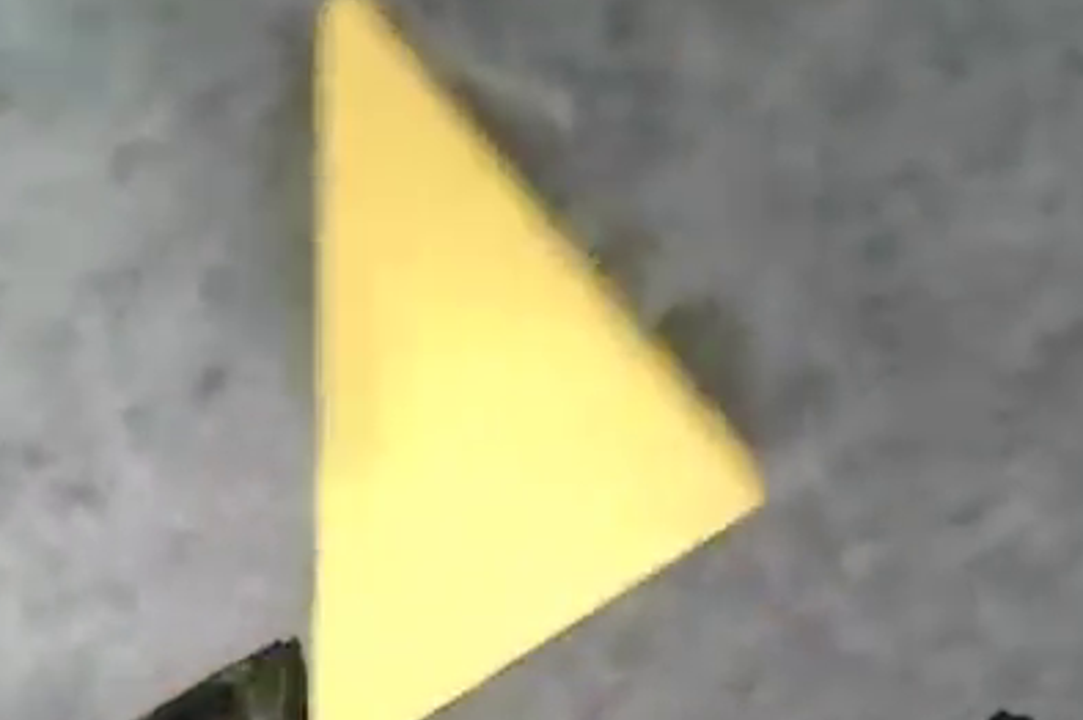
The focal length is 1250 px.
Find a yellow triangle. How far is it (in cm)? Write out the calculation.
Pixel: (523, 457)
Endpoints: (319, 384), (690, 387)
Size in the image = √((690 − 319)² + (387 − 384)²) = 371 px
Real size ≈ 4.1 cm
Distance = focal length × real size / size in the image = 1250 × 4.1 / 371 = 13.8 cm
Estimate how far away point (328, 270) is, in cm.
13.7
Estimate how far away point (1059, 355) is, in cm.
13.7
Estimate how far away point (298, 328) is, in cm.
14.4
